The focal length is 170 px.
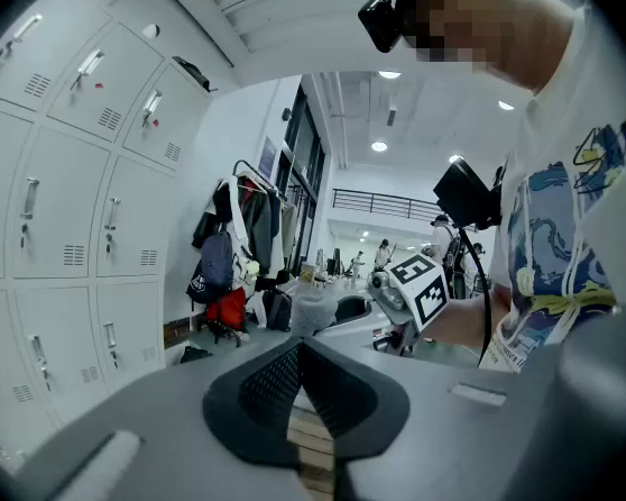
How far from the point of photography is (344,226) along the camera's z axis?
5822 mm

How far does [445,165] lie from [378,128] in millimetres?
2602

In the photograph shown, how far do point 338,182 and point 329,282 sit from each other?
11.253 ft

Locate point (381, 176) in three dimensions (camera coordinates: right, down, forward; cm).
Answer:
(232.5, -246.9, 529.7)

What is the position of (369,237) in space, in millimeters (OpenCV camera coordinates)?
(2085, -481, 6116)

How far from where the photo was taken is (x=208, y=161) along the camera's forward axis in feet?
3.64

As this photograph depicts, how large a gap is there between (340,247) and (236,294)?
542.8 cm

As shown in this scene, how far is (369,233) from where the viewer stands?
586.7 centimetres

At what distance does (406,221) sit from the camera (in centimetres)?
506.4

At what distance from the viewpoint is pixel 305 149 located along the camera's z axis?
3.69 m

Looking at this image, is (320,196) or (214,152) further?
(320,196)

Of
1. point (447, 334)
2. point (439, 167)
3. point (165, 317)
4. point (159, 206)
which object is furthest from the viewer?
point (439, 167)

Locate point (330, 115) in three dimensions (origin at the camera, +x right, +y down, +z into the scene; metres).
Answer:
(0.475, -3.402, 3.646)

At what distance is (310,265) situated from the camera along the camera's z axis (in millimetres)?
4400

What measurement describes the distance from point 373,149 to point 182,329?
6.10 m

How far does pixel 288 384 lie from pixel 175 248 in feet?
4.30

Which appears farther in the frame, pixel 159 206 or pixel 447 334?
pixel 159 206

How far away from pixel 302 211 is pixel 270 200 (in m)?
2.80

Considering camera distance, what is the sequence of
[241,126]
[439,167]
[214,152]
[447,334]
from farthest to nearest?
[439,167] > [241,126] > [214,152] > [447,334]

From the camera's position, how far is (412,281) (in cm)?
21.6

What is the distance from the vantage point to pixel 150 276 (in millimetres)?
517

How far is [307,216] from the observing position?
4.56m

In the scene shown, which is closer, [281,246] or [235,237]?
[235,237]
